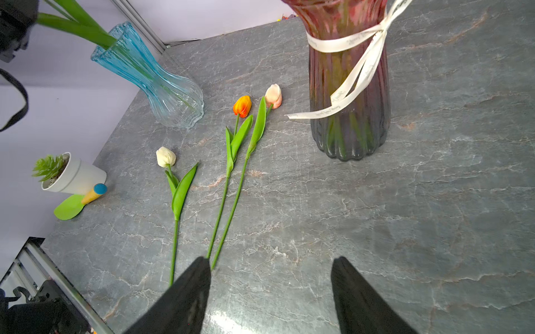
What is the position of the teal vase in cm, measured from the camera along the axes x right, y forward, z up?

[-22.4, 35.6, 15.5]

